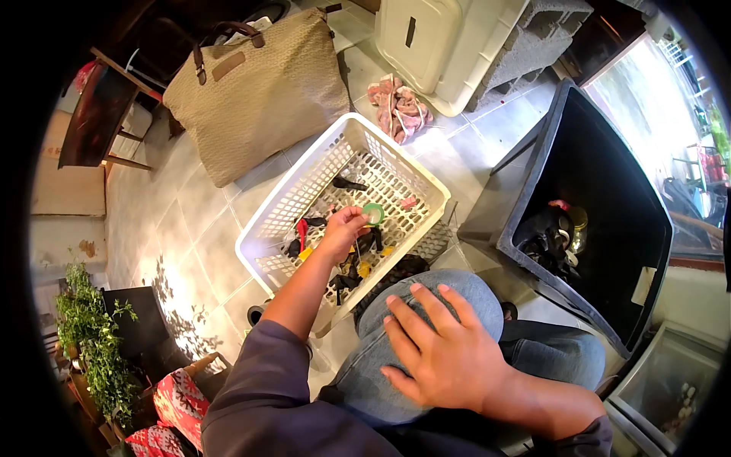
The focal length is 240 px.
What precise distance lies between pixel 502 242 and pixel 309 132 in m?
0.63

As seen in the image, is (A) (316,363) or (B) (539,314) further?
(A) (316,363)

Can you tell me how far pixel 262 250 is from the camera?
0.62 metres

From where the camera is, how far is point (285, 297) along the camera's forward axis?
1.297 feet

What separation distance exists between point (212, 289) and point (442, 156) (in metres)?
1.04

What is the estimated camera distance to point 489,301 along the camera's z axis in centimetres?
25.4

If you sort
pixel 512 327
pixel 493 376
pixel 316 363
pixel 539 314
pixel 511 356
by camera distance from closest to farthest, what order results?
pixel 493 376
pixel 511 356
pixel 512 327
pixel 539 314
pixel 316 363

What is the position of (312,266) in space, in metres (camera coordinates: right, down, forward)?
(-0.143, 0.050, 0.439)

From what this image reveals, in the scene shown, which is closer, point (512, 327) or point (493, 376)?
point (493, 376)

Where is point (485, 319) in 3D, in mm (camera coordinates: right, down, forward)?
(110, 89, 235)

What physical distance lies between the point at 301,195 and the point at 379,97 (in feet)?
1.32

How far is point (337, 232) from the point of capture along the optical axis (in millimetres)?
491

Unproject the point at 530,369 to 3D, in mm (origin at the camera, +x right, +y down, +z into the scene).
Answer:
(233, 209, 285)

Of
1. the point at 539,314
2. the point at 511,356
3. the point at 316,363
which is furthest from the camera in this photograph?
the point at 316,363

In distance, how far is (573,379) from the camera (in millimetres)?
221

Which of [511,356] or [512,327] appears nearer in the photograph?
[511,356]

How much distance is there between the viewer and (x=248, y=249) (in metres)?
0.56

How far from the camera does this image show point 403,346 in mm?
228

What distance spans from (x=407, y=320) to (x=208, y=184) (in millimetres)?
1005

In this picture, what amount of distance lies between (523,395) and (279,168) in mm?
892

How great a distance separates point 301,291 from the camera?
15.87 inches

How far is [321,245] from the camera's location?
0.47m

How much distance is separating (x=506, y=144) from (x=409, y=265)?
52.4cm
